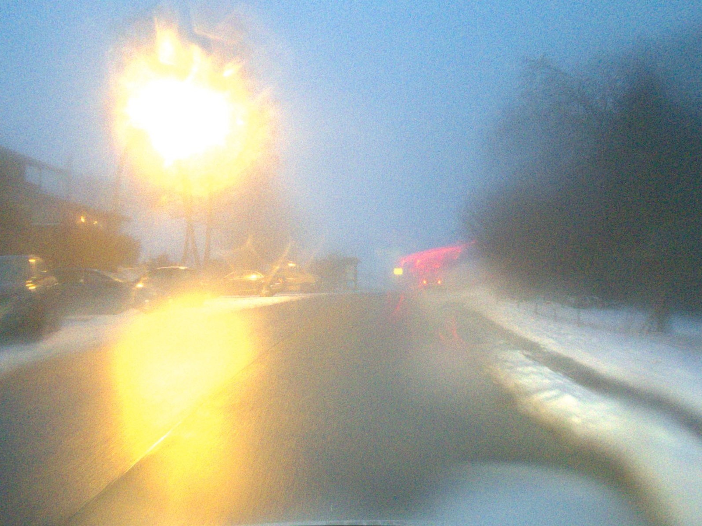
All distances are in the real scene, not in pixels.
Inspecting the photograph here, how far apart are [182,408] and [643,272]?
15.0m

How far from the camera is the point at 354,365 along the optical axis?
1080 cm

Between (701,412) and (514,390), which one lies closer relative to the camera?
(701,412)

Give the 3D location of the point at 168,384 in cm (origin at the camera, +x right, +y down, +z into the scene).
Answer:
(-233, 147, 901)

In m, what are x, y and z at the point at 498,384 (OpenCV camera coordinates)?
(2.03, 1.59, 9.79)

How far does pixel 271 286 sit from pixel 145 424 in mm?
31690

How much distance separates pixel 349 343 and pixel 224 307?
12.0 metres

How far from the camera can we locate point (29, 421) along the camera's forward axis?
22.0 ft

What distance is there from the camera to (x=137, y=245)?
45.5m

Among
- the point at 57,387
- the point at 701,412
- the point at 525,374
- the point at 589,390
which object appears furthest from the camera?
the point at 525,374

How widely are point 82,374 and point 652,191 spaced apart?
1918 cm

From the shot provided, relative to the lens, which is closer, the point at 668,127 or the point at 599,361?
the point at 599,361

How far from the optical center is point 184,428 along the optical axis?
668cm

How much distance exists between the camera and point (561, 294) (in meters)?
31.5

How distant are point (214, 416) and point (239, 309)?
17.3 meters

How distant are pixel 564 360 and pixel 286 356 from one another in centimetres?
445

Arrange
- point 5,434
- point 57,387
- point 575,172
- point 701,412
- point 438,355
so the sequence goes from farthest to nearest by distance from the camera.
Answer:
1. point 575,172
2. point 438,355
3. point 57,387
4. point 701,412
5. point 5,434

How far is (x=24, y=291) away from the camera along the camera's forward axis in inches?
511

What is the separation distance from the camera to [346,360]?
11562mm

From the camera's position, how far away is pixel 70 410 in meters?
7.27

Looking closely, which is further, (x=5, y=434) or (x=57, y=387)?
(x=57, y=387)

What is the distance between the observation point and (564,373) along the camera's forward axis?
9.34 metres

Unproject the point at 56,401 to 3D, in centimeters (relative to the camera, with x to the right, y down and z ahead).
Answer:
(-326, 146, 781)
